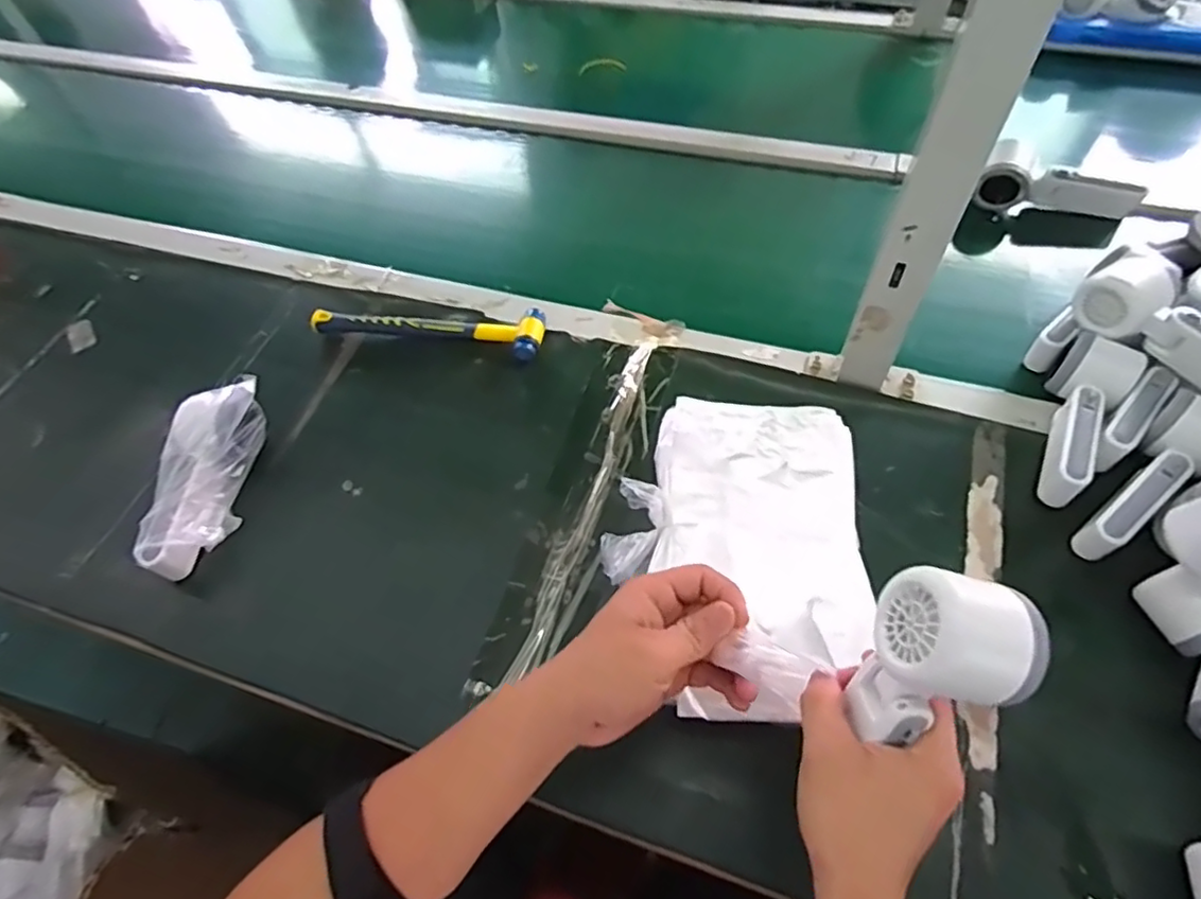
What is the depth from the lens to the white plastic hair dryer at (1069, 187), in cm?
71.1
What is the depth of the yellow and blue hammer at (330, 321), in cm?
67.4
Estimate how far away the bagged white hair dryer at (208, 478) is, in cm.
57.3
